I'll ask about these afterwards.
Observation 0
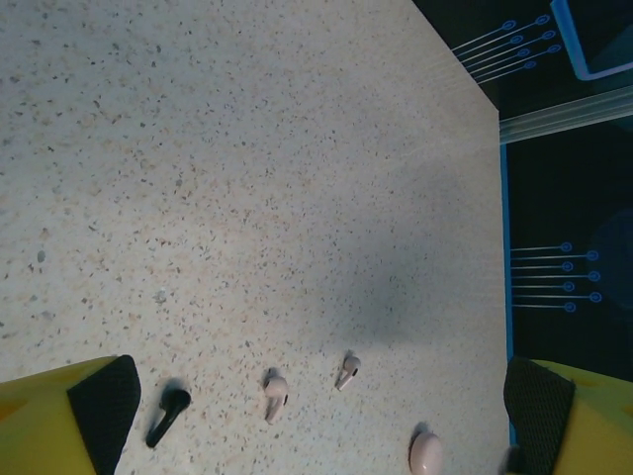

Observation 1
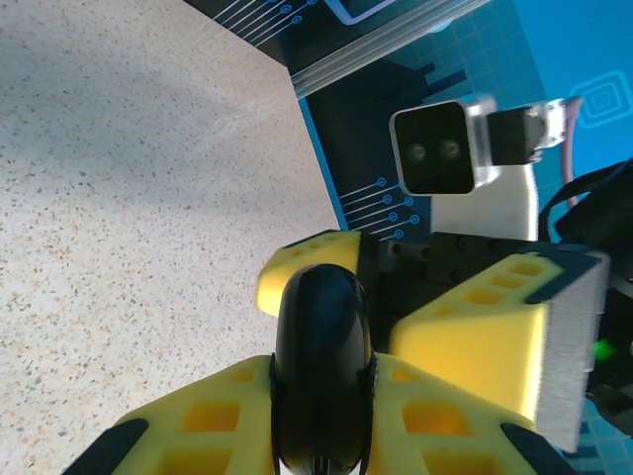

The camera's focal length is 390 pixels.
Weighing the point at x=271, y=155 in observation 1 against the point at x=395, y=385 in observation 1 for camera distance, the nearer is the point at x=395, y=385 in observation 1.
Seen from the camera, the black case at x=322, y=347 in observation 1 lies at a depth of 0.074 m.
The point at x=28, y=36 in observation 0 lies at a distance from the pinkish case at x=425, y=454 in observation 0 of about 0.471 m.
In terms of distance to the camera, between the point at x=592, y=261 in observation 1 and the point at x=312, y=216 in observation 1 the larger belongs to the point at x=312, y=216 in observation 1.
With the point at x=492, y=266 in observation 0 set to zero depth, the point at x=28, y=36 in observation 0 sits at -0.469 m.
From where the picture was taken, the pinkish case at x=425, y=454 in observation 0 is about 0.405 m away.
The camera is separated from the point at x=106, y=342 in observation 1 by 0.271 m.
